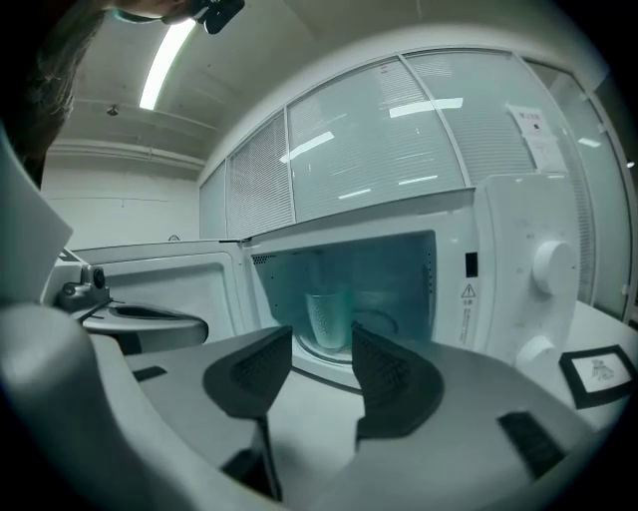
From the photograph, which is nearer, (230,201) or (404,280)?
(404,280)

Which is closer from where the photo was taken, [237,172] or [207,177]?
[237,172]

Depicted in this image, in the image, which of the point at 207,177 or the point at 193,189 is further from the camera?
the point at 193,189

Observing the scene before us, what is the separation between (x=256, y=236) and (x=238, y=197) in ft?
5.112

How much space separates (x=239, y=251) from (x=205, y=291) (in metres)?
0.091

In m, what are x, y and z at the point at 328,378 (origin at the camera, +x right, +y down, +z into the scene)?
(0.014, 0.191, 0.191)

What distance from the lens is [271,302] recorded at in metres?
0.297

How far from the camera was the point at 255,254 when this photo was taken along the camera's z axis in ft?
0.842

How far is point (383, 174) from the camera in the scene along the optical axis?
740mm

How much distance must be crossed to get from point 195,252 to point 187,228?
2852mm

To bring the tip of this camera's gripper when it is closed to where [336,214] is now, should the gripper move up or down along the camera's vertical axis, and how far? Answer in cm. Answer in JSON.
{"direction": "up", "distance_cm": 9.8}

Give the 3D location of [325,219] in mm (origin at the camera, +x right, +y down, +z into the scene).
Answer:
(8, -41, 175)

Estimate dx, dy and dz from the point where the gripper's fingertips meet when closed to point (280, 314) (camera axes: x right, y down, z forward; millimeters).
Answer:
(-78, 81, 207)

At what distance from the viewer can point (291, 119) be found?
1.047 meters

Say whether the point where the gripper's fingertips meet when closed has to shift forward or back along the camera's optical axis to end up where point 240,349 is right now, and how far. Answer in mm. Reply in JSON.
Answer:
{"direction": "back", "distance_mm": 46}

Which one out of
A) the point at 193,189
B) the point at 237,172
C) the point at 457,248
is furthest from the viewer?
the point at 193,189

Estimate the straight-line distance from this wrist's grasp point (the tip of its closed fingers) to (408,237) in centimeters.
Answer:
12.0

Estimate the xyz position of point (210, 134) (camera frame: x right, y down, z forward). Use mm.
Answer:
(-2012, -2226, 1992)

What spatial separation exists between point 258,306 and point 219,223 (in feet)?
6.393

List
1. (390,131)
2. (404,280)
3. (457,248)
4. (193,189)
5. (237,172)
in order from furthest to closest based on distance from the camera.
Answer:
(193,189) > (237,172) > (390,131) > (404,280) > (457,248)

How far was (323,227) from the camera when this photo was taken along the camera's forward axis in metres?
0.178

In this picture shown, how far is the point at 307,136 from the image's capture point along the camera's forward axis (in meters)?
0.975

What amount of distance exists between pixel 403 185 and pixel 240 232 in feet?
4.892

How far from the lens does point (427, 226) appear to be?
0.390 feet

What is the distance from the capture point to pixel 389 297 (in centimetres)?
37.1

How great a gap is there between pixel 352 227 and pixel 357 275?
291 mm

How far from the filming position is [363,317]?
330 mm
